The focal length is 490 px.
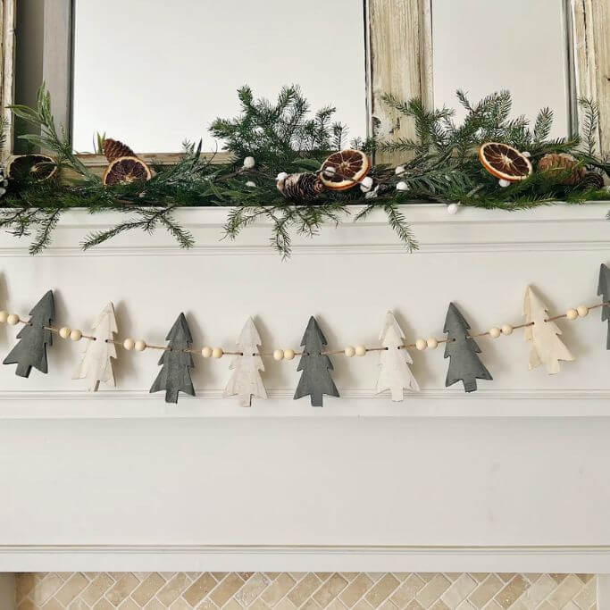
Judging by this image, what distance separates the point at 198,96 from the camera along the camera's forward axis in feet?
3.13

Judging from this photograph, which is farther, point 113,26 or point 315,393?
point 113,26

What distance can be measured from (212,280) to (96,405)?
0.28 meters

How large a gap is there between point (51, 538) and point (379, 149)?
3.00 ft

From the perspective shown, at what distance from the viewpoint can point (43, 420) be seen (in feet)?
2.92

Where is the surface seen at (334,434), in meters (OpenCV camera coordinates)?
(0.05, 0.23, 0.88)

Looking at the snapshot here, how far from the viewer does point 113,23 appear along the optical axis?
3.16 ft

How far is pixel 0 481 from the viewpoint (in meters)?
0.89

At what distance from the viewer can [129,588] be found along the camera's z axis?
1006 mm

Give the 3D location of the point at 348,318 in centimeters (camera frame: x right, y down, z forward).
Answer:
(7, 2, 80)

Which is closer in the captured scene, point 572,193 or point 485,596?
point 572,193

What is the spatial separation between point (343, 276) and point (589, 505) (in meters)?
0.59

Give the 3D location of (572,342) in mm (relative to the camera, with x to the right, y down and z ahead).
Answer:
(438, 61, 803)

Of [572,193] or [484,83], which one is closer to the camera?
[572,193]

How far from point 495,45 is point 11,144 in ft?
3.06

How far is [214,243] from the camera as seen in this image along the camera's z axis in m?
0.80

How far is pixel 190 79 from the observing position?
957 mm

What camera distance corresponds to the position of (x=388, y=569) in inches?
34.8

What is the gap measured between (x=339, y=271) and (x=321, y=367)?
16 cm

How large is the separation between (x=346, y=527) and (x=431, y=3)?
3.23 feet

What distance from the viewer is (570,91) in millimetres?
918
